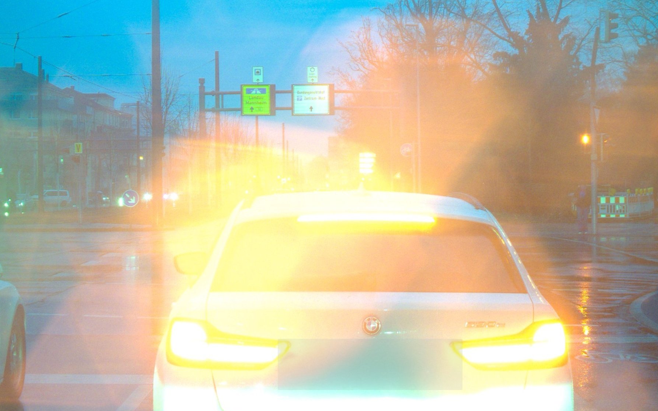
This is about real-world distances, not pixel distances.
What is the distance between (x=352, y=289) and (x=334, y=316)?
5.1 inches

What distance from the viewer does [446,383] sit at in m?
4.90

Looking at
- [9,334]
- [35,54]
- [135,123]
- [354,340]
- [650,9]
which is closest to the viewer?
[354,340]

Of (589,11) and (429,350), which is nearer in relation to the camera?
(429,350)

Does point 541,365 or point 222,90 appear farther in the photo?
point 222,90

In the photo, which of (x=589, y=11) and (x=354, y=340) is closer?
(x=354, y=340)

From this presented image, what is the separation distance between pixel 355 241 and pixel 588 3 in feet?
40.9

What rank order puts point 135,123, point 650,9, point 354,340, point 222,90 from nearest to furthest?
1. point 354,340
2. point 650,9
3. point 135,123
4. point 222,90

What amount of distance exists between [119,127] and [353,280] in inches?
1595

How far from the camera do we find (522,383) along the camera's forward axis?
16.1ft

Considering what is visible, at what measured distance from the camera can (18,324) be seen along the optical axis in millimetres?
8454

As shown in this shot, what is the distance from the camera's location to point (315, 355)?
4900mm

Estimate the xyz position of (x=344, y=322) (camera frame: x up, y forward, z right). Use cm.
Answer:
(-45, 487, 6)

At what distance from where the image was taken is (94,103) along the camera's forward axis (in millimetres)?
48738

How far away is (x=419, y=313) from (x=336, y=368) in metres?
0.38

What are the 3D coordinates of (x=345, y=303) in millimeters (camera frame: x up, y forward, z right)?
(-373, 4859, 61)

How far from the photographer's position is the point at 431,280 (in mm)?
4871

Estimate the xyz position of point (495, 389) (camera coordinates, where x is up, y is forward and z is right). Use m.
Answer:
(-0.70, 4.87, 0.64)

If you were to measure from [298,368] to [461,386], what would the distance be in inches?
24.8

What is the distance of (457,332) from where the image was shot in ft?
16.0

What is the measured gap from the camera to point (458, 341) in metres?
4.86

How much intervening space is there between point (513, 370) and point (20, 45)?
45260 mm

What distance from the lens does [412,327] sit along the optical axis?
4865 mm
